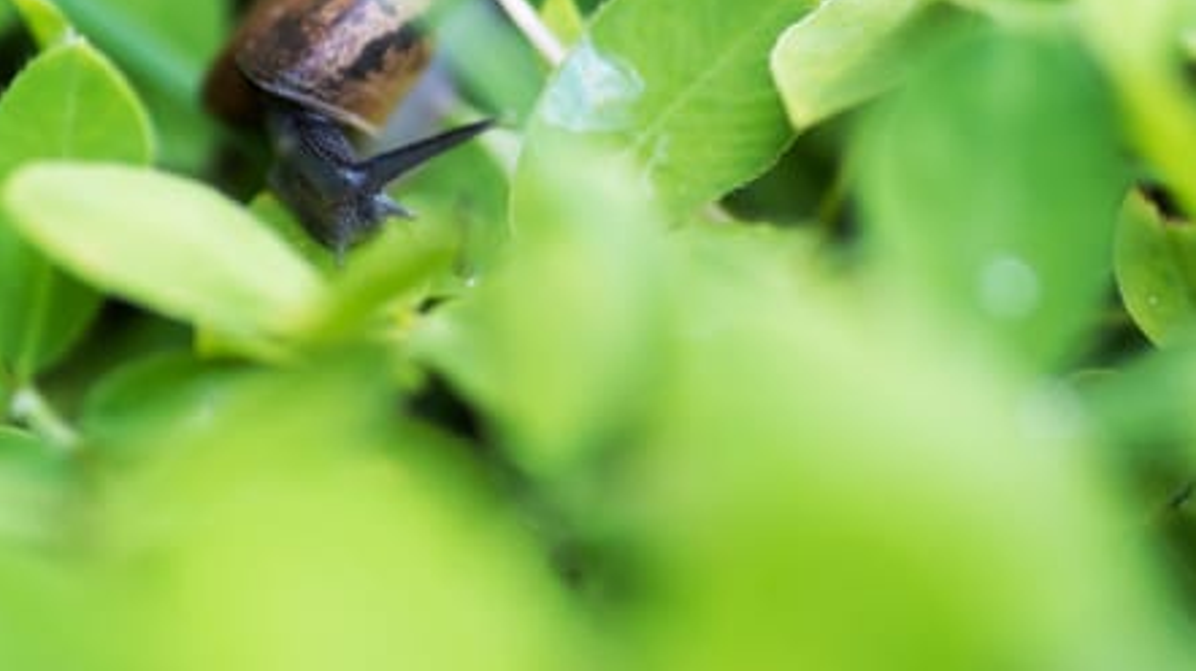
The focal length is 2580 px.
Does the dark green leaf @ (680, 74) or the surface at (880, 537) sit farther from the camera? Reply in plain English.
Depth comparison of the dark green leaf @ (680, 74) and the surface at (880, 537): the farther is the dark green leaf @ (680, 74).

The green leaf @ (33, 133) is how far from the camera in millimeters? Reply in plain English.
The green leaf @ (33, 133) appears at a camera distance of 170 mm.

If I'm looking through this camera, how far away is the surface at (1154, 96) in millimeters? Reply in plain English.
The picture puts the surface at (1154, 96) at a depth of 136 mm.

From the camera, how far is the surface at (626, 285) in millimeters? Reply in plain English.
From the viewpoint of this photo, the surface at (626, 285) is 131 mm away.

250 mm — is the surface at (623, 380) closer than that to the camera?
yep

